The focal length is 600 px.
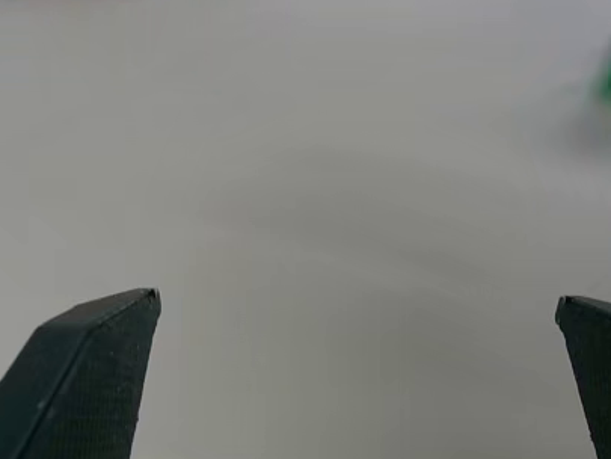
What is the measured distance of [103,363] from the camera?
0.075 metres

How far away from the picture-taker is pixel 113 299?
0.312 feet

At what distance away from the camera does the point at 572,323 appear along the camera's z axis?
96 mm

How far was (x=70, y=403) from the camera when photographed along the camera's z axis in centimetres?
6.5

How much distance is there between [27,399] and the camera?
0.206ft
